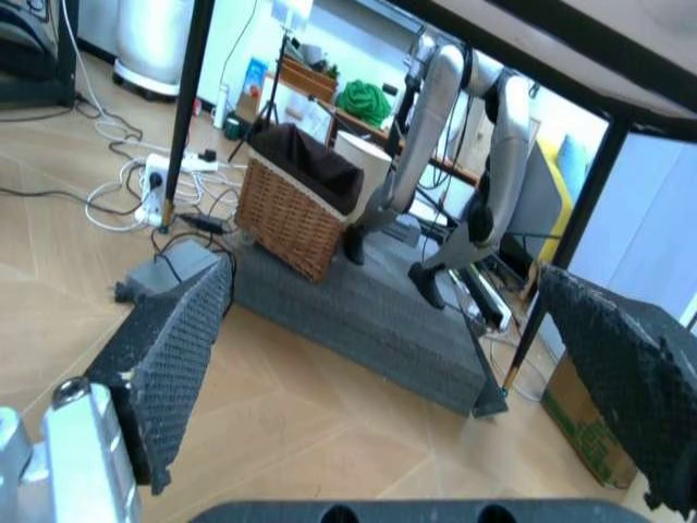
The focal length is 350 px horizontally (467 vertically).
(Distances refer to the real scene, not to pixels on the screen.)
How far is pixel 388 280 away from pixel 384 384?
0.339 metres

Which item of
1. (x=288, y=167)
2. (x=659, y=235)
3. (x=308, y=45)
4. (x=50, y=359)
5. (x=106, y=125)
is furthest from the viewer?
(x=308, y=45)

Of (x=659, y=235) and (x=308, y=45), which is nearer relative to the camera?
(x=659, y=235)

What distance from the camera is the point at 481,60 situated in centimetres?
103.9

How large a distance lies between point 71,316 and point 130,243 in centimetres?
31.1

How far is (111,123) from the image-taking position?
1.684 meters

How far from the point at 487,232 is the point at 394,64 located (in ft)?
5.488

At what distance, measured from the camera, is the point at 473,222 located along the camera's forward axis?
1.127m

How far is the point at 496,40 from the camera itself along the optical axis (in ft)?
2.852

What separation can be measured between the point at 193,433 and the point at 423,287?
87.1cm

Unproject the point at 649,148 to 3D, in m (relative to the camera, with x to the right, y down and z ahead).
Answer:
(1.297, -0.370, 1.497)

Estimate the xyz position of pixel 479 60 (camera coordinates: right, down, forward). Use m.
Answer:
(0.394, -0.451, 1.037)

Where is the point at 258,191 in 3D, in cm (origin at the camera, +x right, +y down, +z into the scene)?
(-24.8, -15.4, 99.6)

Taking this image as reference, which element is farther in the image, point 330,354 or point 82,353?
point 330,354

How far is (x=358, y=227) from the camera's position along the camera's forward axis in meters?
1.283

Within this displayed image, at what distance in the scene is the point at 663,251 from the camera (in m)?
1.272

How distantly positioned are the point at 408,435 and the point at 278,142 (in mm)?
768

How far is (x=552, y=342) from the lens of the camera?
1.735 metres

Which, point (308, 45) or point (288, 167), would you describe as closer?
point (288, 167)

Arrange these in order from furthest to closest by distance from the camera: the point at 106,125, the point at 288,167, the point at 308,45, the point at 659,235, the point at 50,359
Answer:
the point at 308,45 > the point at 106,125 > the point at 659,235 > the point at 288,167 > the point at 50,359

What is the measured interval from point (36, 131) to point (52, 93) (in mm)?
273

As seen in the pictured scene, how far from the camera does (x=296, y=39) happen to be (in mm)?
2250

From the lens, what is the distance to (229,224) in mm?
1346
